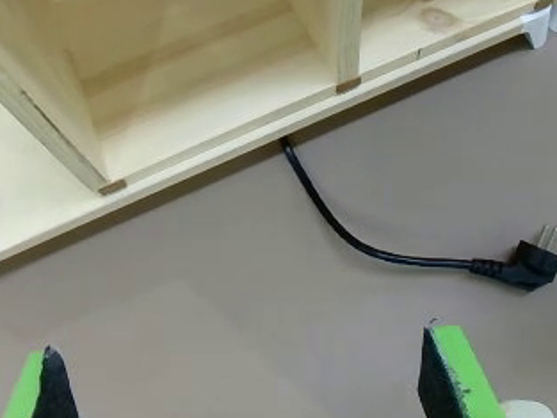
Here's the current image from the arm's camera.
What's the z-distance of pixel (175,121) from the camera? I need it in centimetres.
~46.9 centimetres

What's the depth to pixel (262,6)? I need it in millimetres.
~492 millimetres

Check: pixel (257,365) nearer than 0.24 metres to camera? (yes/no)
No

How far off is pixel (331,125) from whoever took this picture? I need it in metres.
~0.530 metres

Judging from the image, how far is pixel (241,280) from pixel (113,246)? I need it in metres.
~0.110 metres

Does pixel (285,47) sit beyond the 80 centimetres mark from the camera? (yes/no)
No

